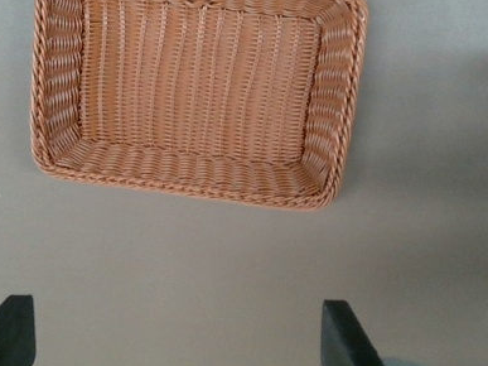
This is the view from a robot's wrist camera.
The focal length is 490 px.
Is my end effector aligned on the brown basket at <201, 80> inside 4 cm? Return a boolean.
false
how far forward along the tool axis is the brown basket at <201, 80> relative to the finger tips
16.6 in
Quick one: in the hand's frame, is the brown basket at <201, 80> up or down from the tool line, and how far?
up by 3.9 in
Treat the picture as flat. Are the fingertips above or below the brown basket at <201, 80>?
below
